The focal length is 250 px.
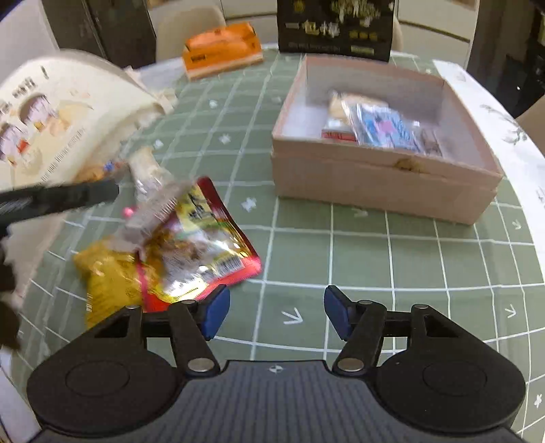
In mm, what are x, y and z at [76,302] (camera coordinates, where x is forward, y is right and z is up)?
(190, -202, -73)

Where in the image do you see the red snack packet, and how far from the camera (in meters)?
(204, 239), 0.190 meters

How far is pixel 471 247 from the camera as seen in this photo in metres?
0.183

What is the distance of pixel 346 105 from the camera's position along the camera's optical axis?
0.258 m

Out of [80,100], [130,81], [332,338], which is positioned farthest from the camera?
[130,81]

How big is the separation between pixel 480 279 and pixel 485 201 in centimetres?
6.8

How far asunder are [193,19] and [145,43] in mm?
397

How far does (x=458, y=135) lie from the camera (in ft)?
0.722

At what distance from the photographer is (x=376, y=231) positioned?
0.670ft

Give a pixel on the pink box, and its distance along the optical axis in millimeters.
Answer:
(385, 184), 186 millimeters

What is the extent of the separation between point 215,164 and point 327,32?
380mm

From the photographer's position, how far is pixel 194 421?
0.037 m

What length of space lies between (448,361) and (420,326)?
20 mm

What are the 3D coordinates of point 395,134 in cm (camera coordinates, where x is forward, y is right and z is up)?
(23.5, 12.7, 10.2)

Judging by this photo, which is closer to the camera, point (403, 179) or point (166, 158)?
point (403, 179)

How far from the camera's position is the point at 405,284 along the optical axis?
176 millimetres

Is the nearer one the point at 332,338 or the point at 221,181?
the point at 332,338

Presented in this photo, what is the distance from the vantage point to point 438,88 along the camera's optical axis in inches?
9.76

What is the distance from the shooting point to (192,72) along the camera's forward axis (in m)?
0.403
